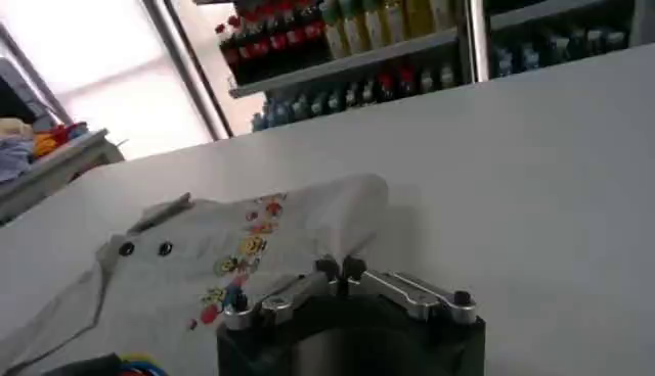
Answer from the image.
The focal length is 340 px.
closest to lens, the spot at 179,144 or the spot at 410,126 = the spot at 410,126
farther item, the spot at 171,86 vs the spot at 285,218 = the spot at 171,86
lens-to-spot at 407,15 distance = 1.11 meters
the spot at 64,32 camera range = 2.17 meters
